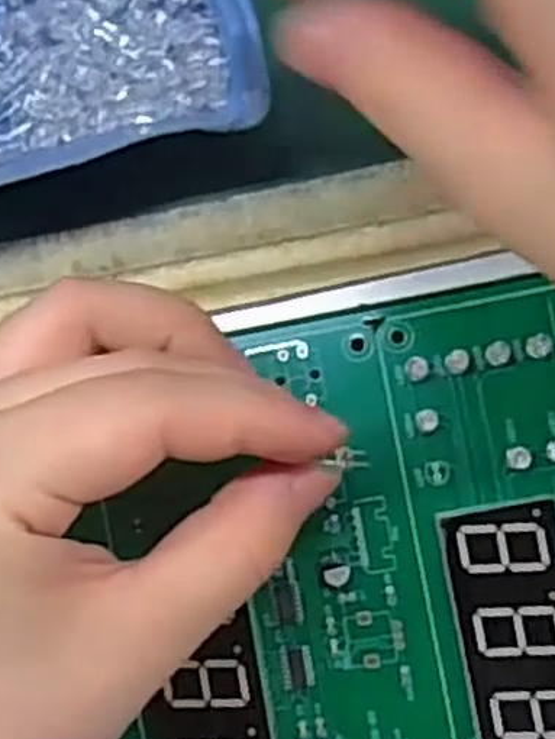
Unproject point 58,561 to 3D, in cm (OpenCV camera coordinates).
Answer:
(-4.0, 3.5, 18.4)

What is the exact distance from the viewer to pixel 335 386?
10.29 inches

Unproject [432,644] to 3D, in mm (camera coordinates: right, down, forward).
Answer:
(39, 68, 254)

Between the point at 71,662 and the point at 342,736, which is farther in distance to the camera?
the point at 342,736

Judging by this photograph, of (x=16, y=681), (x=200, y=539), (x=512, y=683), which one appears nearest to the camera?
(x=16, y=681)

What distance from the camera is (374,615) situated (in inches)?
10.06

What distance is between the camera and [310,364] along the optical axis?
10.30 inches

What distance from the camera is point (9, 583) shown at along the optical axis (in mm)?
176

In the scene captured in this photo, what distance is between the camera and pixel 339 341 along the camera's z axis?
262mm

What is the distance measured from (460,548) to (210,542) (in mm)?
73

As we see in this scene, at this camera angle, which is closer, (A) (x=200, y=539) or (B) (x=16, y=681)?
(B) (x=16, y=681)

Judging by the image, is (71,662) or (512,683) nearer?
(71,662)

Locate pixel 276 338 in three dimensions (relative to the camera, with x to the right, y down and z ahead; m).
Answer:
(0.000, -0.008, 0.261)

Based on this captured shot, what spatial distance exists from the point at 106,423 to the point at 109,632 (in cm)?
4.2

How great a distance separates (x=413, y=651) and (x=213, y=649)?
0.050 metres

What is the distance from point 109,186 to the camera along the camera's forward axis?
0.899 ft

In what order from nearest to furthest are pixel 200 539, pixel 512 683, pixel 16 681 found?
pixel 16 681 → pixel 200 539 → pixel 512 683

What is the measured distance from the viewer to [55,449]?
17.3 centimetres

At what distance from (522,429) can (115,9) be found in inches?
5.67

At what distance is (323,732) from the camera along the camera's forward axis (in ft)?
0.831

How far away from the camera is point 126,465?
18.1 centimetres

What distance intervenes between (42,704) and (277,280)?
0.389 ft

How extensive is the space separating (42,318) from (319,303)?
77mm
